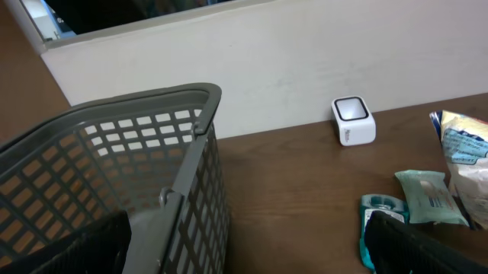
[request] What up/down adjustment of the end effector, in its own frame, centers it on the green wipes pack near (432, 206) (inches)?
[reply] Shift 8.3 in down.
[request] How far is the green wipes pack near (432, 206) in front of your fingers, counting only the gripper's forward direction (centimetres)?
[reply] Approx. 24.4 cm.
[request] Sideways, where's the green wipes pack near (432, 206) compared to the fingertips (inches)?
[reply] My estimate is 12.2 in right.
